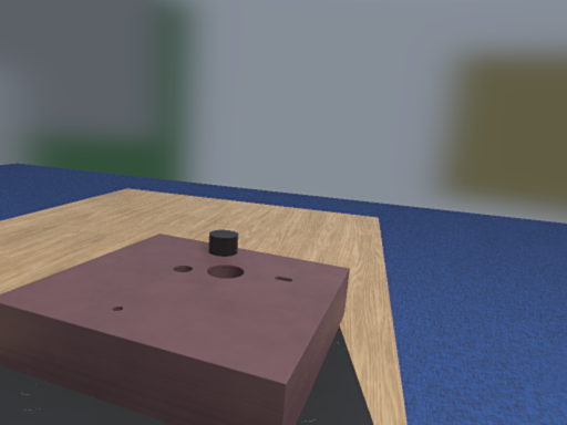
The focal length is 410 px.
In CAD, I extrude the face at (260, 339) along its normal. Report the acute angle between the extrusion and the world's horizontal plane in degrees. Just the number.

90

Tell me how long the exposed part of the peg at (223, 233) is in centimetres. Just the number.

1.9

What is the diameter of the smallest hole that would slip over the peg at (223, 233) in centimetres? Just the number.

2.9

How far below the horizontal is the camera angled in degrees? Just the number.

13

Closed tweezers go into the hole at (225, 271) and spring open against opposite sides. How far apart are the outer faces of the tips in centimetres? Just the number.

3.3

